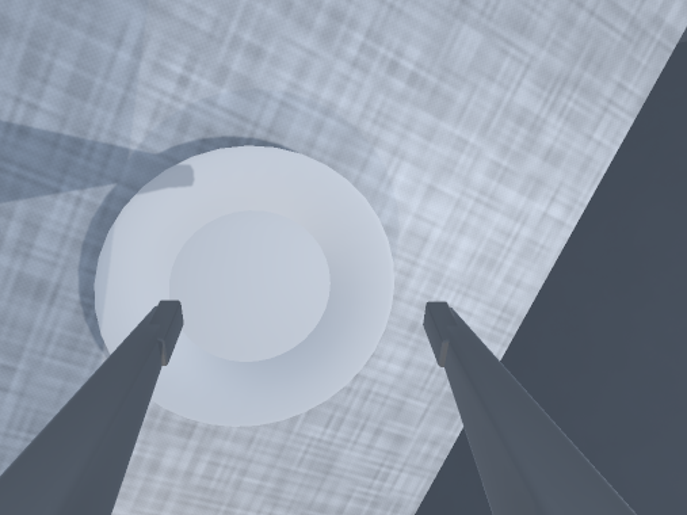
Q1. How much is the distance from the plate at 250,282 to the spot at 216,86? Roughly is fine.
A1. 4 inches.

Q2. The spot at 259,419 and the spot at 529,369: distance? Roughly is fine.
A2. 22 inches.

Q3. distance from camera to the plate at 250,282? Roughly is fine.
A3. 10 inches.

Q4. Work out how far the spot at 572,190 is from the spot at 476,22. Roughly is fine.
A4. 5 inches.

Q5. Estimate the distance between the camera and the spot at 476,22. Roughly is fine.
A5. 10 inches.

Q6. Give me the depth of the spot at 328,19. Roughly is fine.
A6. 9 inches.

